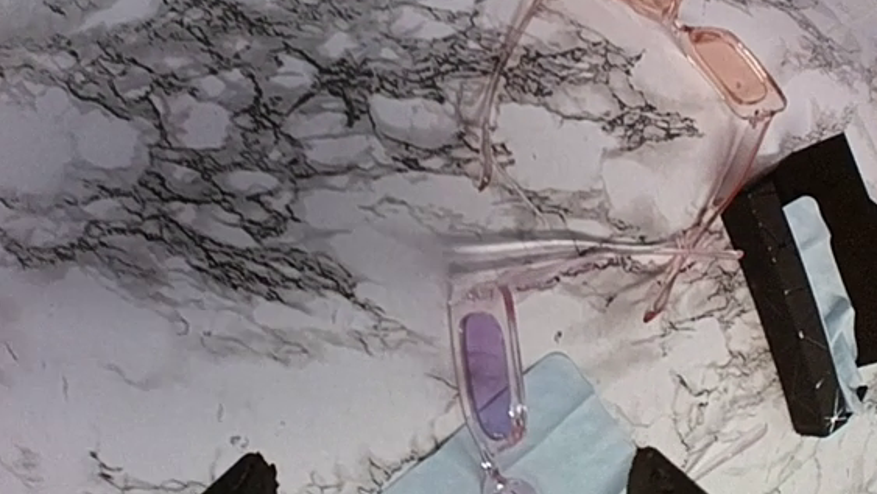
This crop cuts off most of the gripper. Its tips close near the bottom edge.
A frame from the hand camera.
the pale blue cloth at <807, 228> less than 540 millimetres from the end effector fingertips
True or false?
true
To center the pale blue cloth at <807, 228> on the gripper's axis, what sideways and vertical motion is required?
right 219 millimetres and down 36 millimetres
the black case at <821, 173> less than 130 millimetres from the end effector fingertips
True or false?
false
